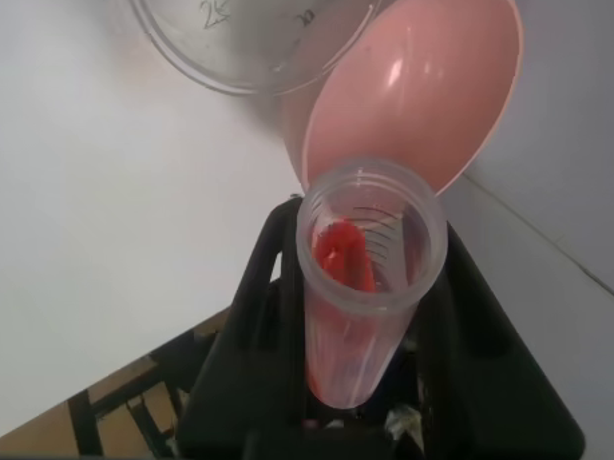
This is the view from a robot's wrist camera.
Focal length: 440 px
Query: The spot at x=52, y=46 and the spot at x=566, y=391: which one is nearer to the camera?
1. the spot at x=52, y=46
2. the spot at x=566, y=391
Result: 1
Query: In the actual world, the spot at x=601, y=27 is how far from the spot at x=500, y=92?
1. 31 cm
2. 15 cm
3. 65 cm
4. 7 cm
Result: 4
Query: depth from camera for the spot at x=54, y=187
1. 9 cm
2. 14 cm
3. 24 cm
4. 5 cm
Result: 3
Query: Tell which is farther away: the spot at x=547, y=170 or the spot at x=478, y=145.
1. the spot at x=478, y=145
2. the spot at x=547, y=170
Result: 2
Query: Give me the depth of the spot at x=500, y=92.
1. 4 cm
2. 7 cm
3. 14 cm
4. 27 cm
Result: 4
